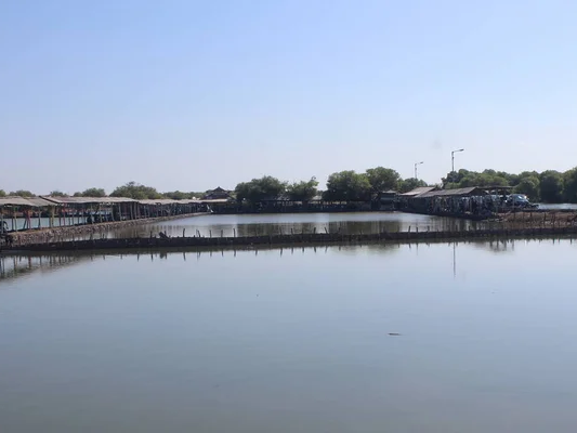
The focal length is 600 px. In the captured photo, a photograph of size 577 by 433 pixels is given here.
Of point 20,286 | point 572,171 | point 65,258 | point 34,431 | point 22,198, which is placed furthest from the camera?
point 572,171

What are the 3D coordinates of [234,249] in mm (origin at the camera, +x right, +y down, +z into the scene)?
(-2485, 1517, 27438)

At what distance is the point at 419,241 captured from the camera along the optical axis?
2850 centimetres

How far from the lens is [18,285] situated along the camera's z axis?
18647 millimetres

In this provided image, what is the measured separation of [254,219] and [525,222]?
29.6 m

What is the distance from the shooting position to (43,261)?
2498 centimetres

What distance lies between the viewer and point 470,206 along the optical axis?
154ft

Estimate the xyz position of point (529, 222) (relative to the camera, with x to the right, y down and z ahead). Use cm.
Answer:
(1510, 37, 3703)

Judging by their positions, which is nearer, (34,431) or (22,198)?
(34,431)

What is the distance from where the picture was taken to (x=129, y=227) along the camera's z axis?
46.1 metres

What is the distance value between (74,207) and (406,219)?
2807cm

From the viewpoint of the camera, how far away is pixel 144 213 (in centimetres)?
5806

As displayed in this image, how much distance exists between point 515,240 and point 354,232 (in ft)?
34.2

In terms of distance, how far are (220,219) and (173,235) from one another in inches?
985

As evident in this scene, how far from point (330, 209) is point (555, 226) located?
4588cm

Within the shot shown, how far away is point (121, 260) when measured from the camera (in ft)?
81.9

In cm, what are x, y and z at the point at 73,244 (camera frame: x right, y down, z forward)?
(-1009, 129, 2810)

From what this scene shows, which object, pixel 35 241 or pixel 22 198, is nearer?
pixel 35 241

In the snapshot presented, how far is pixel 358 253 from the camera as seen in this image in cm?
2475

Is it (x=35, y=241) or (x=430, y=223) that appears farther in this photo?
(x=430, y=223)

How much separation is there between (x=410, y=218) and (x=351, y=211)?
68.7ft

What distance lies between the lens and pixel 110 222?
147ft

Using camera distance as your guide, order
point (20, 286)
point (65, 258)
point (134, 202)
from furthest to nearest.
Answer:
point (134, 202) > point (65, 258) > point (20, 286)
